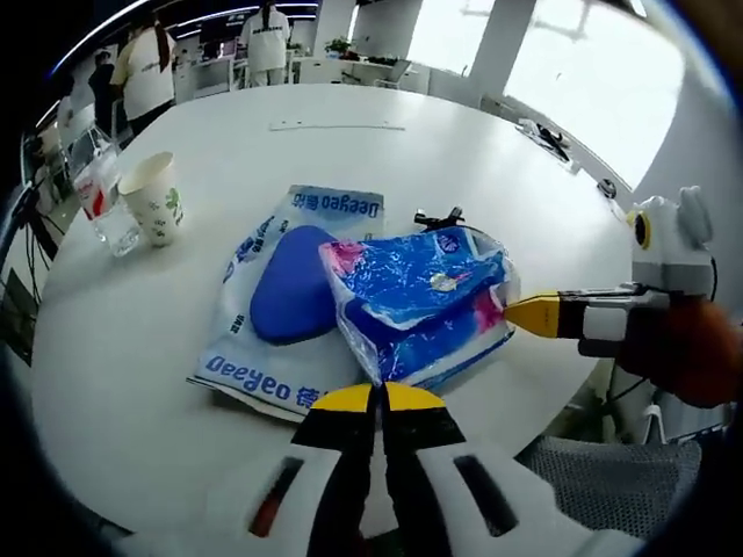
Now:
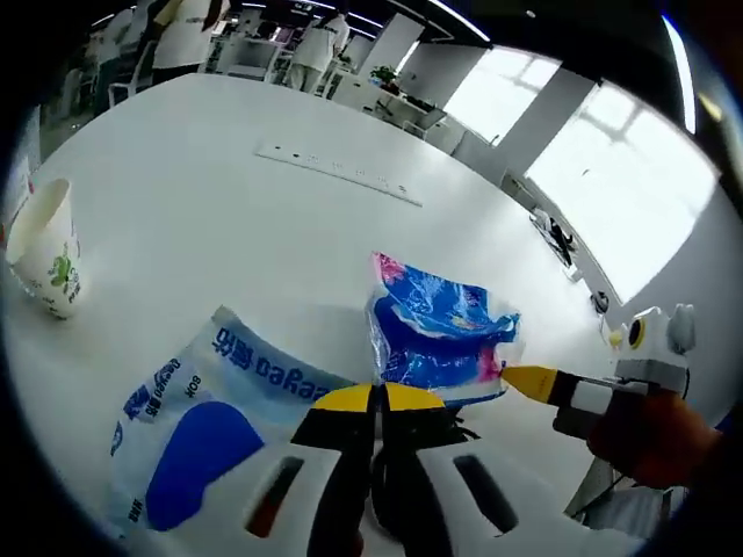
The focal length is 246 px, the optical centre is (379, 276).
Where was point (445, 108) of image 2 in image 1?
[407, 57]
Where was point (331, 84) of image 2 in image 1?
[292, 72]
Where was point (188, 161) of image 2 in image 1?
[225, 146]
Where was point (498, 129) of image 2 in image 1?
[464, 60]
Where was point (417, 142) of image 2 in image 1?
[393, 92]
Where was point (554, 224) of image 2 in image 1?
[541, 128]
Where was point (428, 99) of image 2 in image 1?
[389, 53]
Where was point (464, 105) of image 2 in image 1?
[424, 48]
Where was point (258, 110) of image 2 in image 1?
[253, 107]
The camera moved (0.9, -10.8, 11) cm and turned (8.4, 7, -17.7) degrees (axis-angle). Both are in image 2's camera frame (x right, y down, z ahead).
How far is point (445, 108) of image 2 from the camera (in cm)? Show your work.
Match in image 1: (407, 57)
Lens distortion: too large to triangulate
Depth by eye ≈ 348.7 cm
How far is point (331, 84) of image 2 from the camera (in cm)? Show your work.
Match in image 1: (292, 72)
Lens distortion: too large to triangulate
Depth by eye ≈ 205.7 cm
